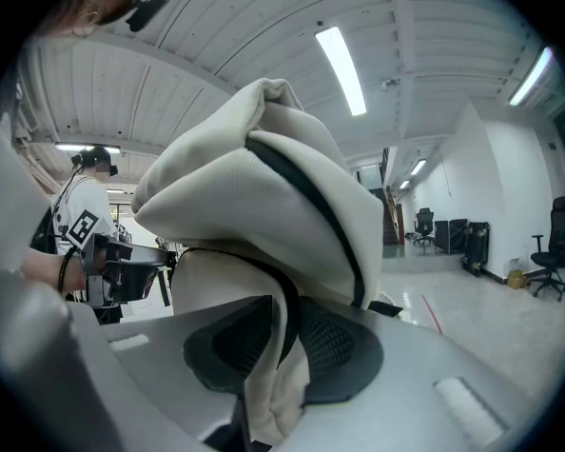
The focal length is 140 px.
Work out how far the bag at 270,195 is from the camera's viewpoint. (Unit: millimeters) 72 millimeters
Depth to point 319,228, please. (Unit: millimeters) 77 millimeters
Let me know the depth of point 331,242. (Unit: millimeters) 79 millimeters
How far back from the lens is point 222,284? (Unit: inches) 4.9 inches
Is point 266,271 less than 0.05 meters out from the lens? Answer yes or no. No
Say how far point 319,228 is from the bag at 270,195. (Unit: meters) 0.032 meters
